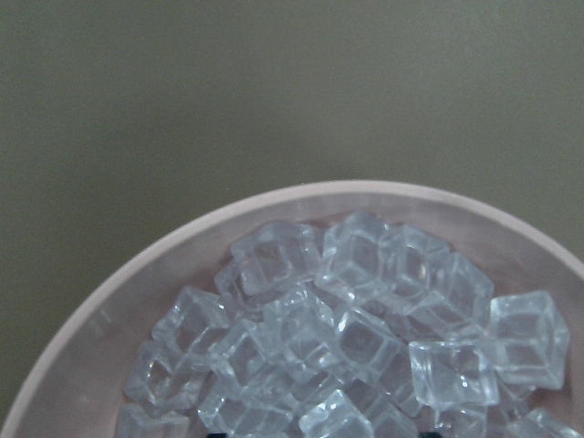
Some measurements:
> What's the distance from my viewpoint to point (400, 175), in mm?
roughly 220 millimetres
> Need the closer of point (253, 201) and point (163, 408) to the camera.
point (253, 201)
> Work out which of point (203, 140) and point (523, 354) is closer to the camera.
point (523, 354)
